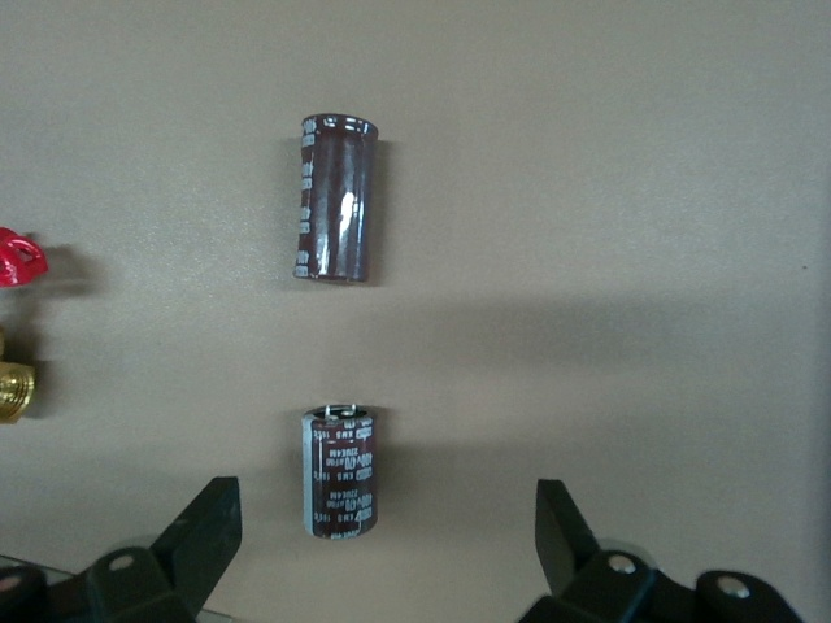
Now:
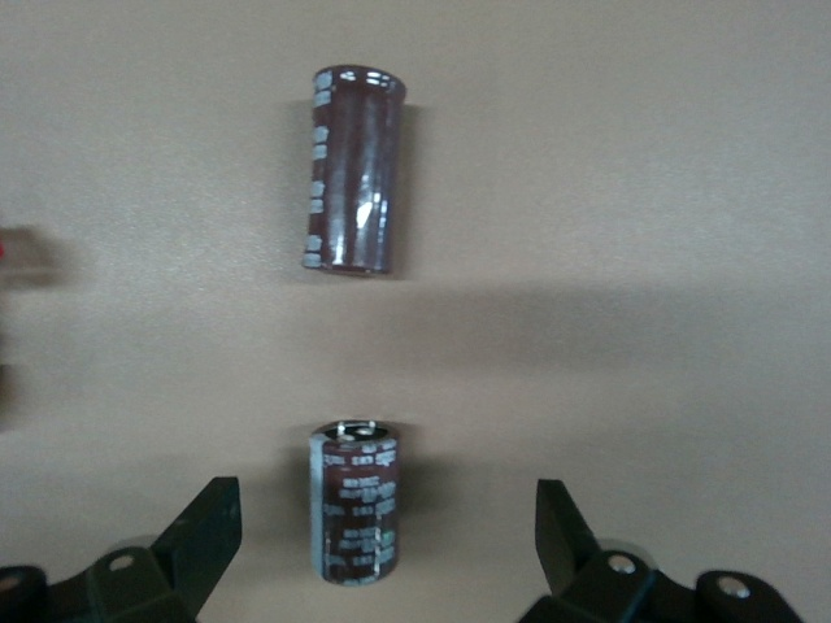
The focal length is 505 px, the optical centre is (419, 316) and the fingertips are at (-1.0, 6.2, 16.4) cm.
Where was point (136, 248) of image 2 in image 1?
[156, 262]
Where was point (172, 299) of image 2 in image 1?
[186, 304]
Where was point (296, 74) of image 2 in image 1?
[288, 116]
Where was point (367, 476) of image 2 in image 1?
[349, 447]
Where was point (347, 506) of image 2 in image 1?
[332, 473]
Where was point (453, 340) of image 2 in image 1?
[423, 337]
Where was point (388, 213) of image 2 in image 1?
[364, 232]
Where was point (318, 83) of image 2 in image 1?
[305, 128]
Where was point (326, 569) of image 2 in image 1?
[315, 525]
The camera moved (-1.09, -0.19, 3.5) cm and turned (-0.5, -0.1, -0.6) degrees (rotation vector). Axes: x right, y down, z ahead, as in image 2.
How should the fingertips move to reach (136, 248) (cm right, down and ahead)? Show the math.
Match in image 1: (156, 262)
Lens distortion: small
Corrected for the turn = (156, 262) rotated by (0.5, 0.1, 0.6) degrees = (157, 255)
Disparity in x = 157 - 136 = 21 px
Pixels from centre = 157 - 419 = -262 px
Depth = (focal length * move right - pixels from centre * move ahead) / disparity = (505 * (-1.09) - (-262) * 3.5) / 21 = (-550.45 - (-917)) / 21 = 366.55 / 21 = 17.5 cm
Right of the camera = (x - centre x) * depth / focal length = (136 - 419) * 17.5 / 505 = -9.8 cm
Down from the camera = (y - centre y) * depth / focal length = (248 - 316) * 17.5 / 505 = -2.4 cm
Offset = (right, down, depth) - fingertips = (-9.8, -2.4, 17.5) - (-1.0, 6.2, 16.4) = (-8.8, -8.6, 1.1) cm
Between the fingers? no
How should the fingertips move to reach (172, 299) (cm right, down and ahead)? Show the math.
Match in image 1: (186, 304)
Lens distortion: small
Corrected for the turn = (186, 304) rotated by (0.5, 0.1, 0.6) degrees = (187, 297)
Disparity in x = 187 - 172 = 15 px
Pixels from centre = 187 - 419 = -232 px
Depth = (focal length * move right - pixels from centre * move ahead) / disparity = (505 * (-1.09) - (-232) * 3.5) / 15 = (-550.45 - (-812)) / 15 = 261.55 / 15 = 17.4 cm
Right of the camera = (x - centre x) * depth / focal length = (172 - 419) * 17.4 / 505 = -8.5 cm
Down from the camera = (y - centre y) * depth / focal length = (299 - 316) * 17.4 / 505 = -0.6 cm
Offset = (right, down, depth) - fingertips = (-8.5, -0.6, 17.4) - (-1.0, 6.2, 16.4) = (-7.5, -6.8, 1.0) cm
Between the fingers? no
